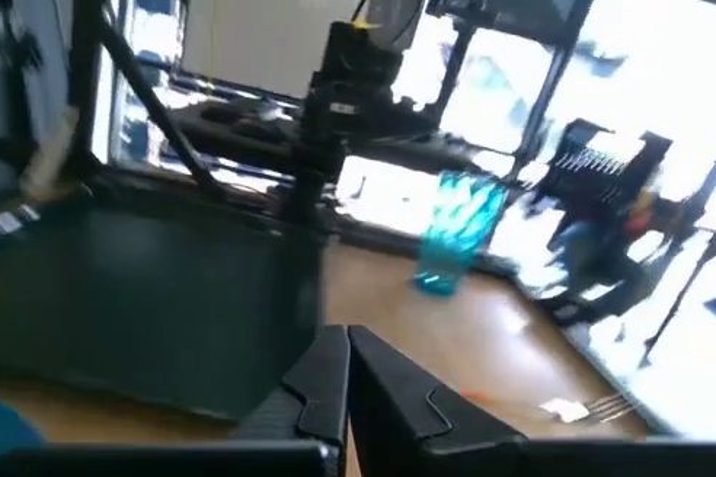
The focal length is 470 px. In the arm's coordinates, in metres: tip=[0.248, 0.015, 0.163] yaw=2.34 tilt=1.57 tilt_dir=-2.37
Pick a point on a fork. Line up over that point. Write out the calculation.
Fork: at (566, 412)
Where the gripper would land: below the image
Error right in the image ≈ 0.290 m
Error up in the image ≈ 0.283 m
Image right, in the arm's axes = (cos(yaw), sin(yaw)) = (cos(2.34), sin(2.34)) = (-0.696, 0.718)
Image up, in the arm's axes = (-sin(yaw), cos(yaw)) = (-0.718, -0.696)
Move = error right · image right + error up · image up = 0.290 · (-0.696, 0.718) + 0.283 · (-0.718, -0.696) = (-0.405, 0.011) m
Target = tip + move = (0.248, 0.015) + (-0.405, 0.011) = (-0.157, 0.026) m
Length of the move = √((-0.405)² + 0.011²) = 0.405 m
Lined up before the move (within 0.02 m)? 0.405 ≥ 0.02, so no
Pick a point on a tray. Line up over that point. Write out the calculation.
Tray: at (124, 293)
Where the gripper would land: below the image
Error right in the image ≈ -0.154 m
Error up in the image ≈ 0.322 m
Image right, in the arm's axes = (cos(yaw), sin(yaw)) = (cos(2.34), sin(2.34)) = (-0.696, 0.718)
Image up, in the arm's axes = (-sin(yaw), cos(yaw)) = (-0.718, -0.696)
Move = error right · image right + error up · image up = -0.154 · (-0.696, 0.718) + 0.322 · (-0.718, -0.696) = (-0.124, -0.335) m
Target = tip + move = (0.248, 0.015) + (-0.124, -0.335) = (0.124, -0.320) m
Length of the move = √((-0.124)² + (-0.335)²) = 0.357 m
Lined up before the move (within 0.02 m)? 0.357 ≥ 0.02, so no
